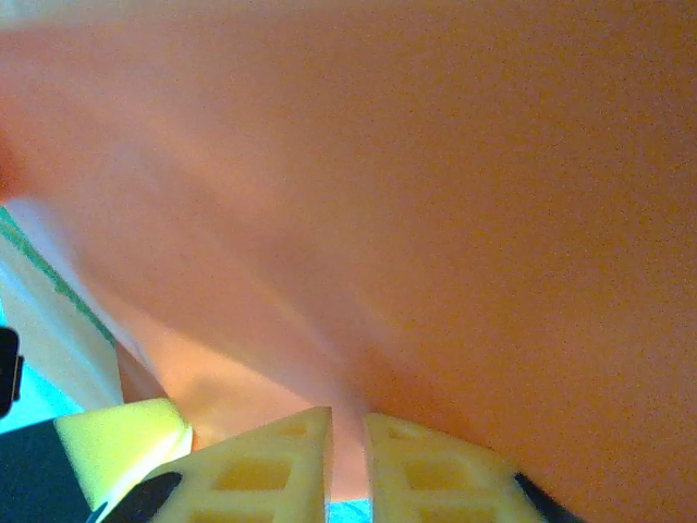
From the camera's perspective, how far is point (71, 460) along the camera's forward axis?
0.143m

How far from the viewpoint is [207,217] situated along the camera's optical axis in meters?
0.095

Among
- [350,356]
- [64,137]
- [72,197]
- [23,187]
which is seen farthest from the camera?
[23,187]

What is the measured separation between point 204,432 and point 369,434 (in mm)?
121

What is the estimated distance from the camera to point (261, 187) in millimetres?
78

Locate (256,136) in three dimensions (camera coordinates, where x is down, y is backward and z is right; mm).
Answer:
(-22, -73, -16)

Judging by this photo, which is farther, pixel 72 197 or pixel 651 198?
pixel 72 197

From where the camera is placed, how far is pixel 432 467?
7.1 centimetres

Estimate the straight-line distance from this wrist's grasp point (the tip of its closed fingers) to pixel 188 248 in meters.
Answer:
0.059

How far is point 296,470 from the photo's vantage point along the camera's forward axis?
0.217 ft

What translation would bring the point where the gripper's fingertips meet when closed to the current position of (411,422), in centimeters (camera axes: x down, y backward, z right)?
(-0.6, 1.0, 1.2)

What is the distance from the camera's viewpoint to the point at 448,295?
2.45 inches

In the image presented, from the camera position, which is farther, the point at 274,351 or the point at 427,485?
the point at 274,351

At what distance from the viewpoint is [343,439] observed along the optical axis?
100 millimetres

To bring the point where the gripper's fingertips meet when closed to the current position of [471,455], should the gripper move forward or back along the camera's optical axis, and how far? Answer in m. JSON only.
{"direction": "back", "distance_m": 0.023}

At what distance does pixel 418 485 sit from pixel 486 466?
1.1 cm

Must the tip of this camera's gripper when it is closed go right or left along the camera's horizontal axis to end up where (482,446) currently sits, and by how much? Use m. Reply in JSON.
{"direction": "right", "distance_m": 0.023}

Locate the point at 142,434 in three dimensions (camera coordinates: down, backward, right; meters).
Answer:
(0.062, -0.157, -0.076)

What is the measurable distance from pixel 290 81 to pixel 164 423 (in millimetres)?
149

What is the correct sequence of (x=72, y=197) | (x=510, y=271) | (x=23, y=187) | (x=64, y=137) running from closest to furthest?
(x=510, y=271)
(x=64, y=137)
(x=72, y=197)
(x=23, y=187)

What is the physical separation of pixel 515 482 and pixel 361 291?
0.121 ft

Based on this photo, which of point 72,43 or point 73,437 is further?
point 73,437

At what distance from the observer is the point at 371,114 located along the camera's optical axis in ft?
0.186

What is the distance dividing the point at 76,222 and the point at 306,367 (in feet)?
0.397

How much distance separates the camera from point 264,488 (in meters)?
0.070

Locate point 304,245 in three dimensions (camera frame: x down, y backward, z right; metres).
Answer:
(-0.003, -0.077, -0.008)

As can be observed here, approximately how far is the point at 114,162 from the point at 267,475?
92 mm
